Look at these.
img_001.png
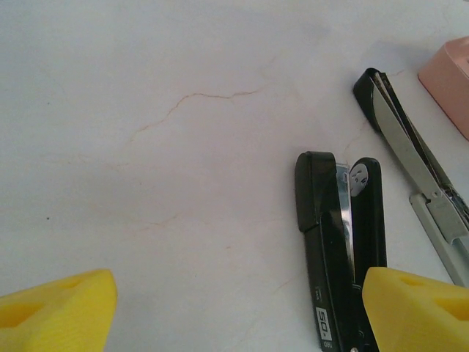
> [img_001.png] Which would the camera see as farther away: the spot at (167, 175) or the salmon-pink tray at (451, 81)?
the salmon-pink tray at (451, 81)
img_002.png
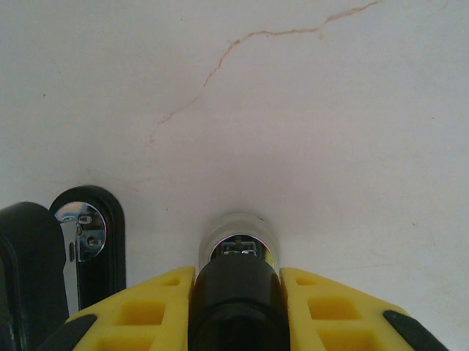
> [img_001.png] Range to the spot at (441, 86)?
13.8 in
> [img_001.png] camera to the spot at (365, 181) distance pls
9.0 in
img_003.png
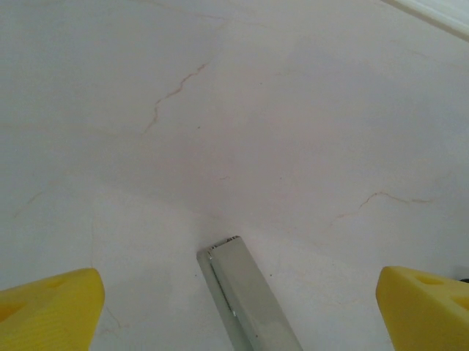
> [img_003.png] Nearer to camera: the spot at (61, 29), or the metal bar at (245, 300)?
the metal bar at (245, 300)
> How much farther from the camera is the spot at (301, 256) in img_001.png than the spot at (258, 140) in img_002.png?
3.1 in
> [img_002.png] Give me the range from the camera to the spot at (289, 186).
5.3 in
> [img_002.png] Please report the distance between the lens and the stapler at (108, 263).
5.3 in
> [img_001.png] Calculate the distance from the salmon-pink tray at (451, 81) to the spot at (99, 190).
15.7 in
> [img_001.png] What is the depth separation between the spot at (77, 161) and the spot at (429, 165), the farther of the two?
2.9 in
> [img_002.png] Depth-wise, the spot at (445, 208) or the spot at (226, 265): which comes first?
the spot at (226, 265)
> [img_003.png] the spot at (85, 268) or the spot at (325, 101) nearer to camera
the spot at (85, 268)
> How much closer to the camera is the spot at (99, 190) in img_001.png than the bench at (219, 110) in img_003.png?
3.1 in
